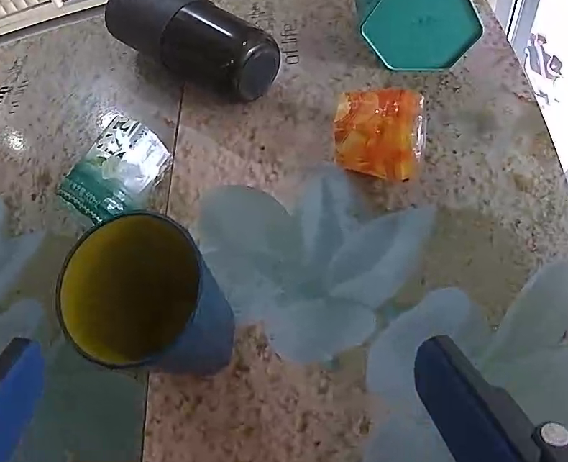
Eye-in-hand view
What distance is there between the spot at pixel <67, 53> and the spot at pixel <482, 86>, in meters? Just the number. 0.46
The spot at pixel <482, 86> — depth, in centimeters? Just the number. 36
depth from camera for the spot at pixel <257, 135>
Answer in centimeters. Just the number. 36
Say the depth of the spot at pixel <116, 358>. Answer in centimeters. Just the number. 20
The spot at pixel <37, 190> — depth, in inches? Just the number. 15
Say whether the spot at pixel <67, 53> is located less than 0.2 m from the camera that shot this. No.
